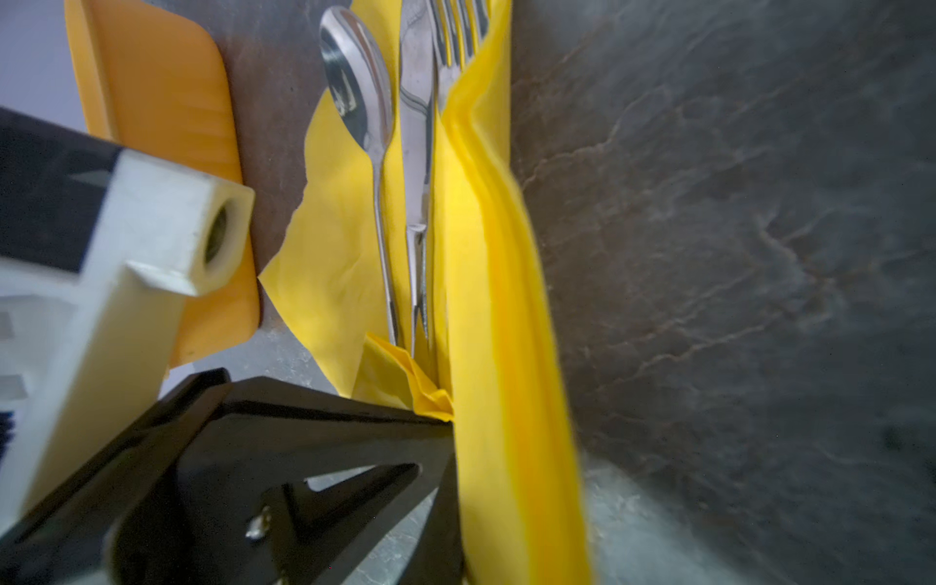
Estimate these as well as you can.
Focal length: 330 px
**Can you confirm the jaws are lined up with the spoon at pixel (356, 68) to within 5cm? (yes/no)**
No.

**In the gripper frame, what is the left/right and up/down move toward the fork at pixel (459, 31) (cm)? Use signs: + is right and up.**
[-0.2, 10.6]

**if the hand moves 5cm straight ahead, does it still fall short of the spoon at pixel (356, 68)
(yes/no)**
Yes.

